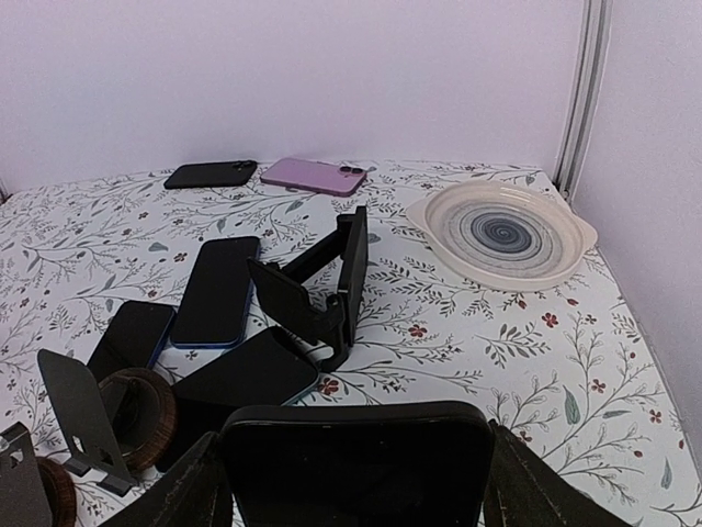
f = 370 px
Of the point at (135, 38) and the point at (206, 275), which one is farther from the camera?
the point at (135, 38)

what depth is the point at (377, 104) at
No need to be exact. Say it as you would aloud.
fifty centimetres

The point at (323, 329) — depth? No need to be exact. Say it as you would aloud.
twenty-six centimetres

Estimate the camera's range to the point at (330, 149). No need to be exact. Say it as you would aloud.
fifty-six centimetres

